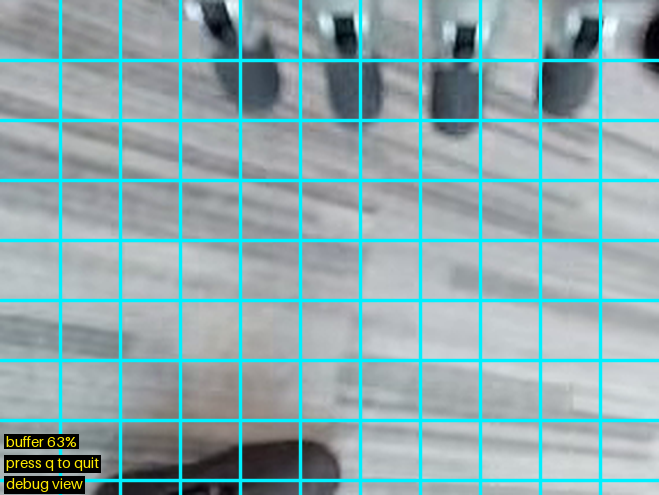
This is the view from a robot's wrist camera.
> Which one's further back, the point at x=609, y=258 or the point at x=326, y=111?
The point at x=609, y=258
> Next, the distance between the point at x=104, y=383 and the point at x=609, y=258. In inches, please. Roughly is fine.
21 in
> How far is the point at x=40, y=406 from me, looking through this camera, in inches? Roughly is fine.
22 in
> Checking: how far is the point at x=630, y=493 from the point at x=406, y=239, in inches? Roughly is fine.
17 in
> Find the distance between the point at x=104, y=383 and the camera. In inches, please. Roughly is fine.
23 in
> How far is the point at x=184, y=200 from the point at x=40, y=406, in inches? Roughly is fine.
7 in
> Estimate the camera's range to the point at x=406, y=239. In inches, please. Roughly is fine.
26 in
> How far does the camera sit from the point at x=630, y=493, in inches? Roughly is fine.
32 in
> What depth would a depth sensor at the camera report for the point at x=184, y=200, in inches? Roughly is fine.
23 in
